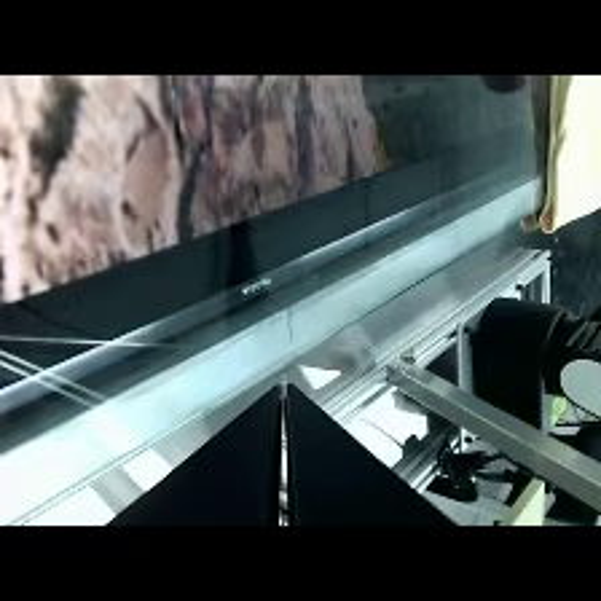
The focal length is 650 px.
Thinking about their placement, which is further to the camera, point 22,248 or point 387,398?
point 387,398

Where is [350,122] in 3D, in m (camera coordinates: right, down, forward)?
(0.058, -0.157, 0.534)

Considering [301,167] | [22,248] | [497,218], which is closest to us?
[22,248]

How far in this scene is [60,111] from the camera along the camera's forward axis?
350 millimetres

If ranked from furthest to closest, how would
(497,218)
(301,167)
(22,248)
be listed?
(497,218)
(301,167)
(22,248)

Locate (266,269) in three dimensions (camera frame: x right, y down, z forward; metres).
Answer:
(-0.010, -0.031, 0.484)

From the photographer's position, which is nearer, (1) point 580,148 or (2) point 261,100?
(2) point 261,100

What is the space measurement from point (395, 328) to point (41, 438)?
0.346 meters

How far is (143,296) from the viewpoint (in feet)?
1.333

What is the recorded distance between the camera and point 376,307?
554 millimetres

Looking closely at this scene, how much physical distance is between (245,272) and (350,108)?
0.173 m

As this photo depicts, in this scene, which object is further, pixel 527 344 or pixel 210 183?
pixel 527 344

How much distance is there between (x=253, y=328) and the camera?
45.4 centimetres

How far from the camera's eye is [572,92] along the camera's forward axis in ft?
2.474

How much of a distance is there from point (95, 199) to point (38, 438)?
0.137 m

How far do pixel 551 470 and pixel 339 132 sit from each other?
300 millimetres

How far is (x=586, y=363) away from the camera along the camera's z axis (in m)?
0.596

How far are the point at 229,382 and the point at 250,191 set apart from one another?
137mm

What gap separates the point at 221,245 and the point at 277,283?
0.061m

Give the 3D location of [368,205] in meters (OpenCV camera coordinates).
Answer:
(0.078, -0.093, 0.567)

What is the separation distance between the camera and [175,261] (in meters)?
0.421

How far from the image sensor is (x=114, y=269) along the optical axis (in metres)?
0.388

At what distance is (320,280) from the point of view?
510 millimetres
